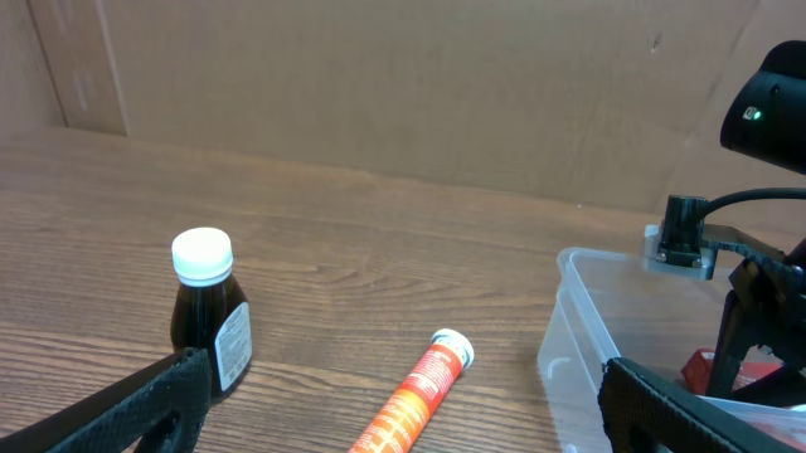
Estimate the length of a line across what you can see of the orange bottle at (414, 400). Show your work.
Physical span ~ 2.7 cm
Edge pixels: (398, 388), (432, 413)
Apparent span = sqrt((432 - 398)**2 + (413 - 388)**2) = 42 px
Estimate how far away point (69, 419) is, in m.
0.061
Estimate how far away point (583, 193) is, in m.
0.616
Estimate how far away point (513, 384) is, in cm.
30.5
